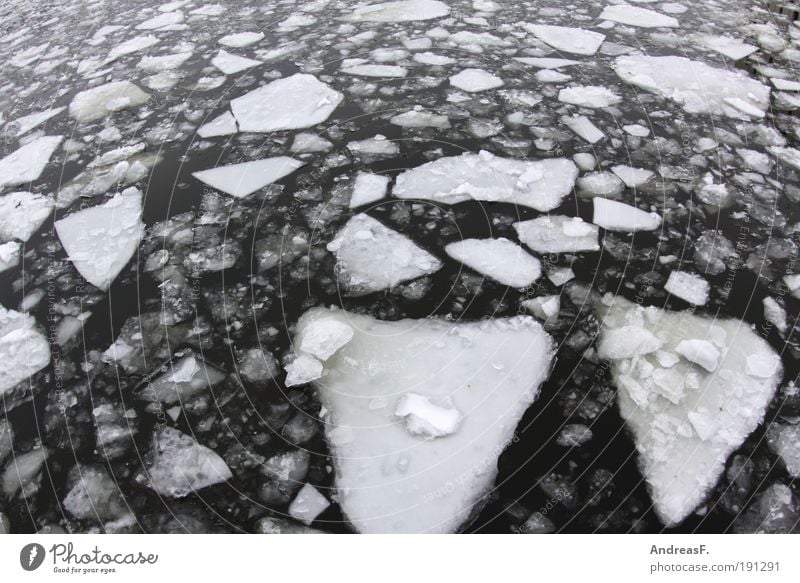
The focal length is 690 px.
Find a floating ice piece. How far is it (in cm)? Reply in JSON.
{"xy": [447, 382], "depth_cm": 364.4}
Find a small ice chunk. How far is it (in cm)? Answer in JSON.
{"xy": [377, 256], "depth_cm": 430.7}
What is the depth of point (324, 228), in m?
4.537
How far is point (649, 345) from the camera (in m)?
3.697
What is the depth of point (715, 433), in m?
3.365
